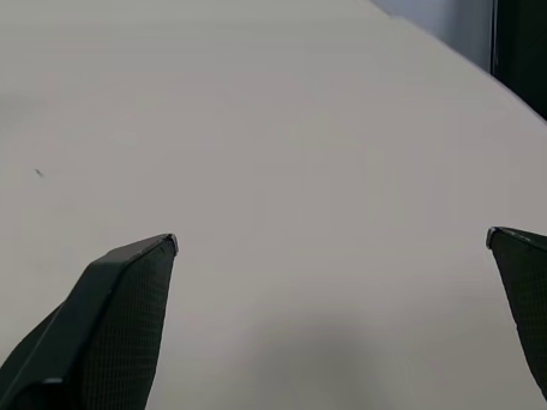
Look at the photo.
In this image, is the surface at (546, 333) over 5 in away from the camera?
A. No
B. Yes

A.

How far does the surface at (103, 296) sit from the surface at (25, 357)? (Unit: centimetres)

1.3 cm

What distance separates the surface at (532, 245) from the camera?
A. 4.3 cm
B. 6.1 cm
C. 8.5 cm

C.

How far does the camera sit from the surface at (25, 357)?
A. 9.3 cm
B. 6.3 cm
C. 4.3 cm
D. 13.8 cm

B.

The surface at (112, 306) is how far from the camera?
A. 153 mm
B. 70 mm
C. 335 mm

B.

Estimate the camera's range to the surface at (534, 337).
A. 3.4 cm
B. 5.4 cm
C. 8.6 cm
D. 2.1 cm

C.

